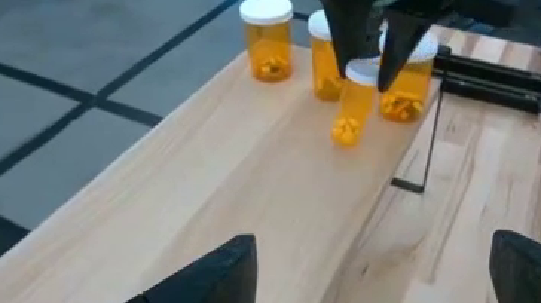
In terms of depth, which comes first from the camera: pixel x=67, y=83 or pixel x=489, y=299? pixel x=489, y=299
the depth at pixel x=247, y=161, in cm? 37
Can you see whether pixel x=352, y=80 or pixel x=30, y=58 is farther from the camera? pixel x=30, y=58
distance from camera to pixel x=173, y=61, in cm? 242
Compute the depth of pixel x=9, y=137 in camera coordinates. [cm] 205
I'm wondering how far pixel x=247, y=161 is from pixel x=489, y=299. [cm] 26
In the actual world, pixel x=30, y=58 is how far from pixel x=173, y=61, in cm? 71
